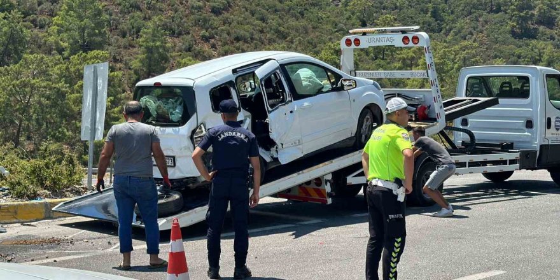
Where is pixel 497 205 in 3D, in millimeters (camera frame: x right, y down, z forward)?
(3634, 1088, 11805)

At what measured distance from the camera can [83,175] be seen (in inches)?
459

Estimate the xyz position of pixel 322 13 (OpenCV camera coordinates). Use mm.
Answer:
(3952, -11798, 66125)

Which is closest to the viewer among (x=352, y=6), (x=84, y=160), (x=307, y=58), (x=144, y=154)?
(x=144, y=154)

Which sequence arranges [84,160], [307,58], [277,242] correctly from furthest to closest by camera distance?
[84,160], [307,58], [277,242]

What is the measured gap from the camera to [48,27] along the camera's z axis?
50281 mm

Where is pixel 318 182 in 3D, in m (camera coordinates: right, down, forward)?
(0.57, 0.63, 10.40)

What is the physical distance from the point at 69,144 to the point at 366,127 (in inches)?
937

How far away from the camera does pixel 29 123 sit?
32.8 m

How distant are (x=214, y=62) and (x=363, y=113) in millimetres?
2528

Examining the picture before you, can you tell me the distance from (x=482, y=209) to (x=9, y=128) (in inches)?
1053

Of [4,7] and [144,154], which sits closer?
[144,154]

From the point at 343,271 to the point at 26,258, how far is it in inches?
136

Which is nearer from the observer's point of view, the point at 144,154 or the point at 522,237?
the point at 144,154

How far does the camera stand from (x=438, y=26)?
77.2 meters

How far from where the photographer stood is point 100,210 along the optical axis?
923 cm

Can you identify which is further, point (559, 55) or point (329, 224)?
point (559, 55)

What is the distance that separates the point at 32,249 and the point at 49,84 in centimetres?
2616

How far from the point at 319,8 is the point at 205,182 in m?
61.0

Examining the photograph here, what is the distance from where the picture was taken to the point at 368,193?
20.2 ft

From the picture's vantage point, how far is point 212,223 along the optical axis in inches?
266

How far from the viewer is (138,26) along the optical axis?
5166 cm

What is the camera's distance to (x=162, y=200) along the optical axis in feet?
28.8
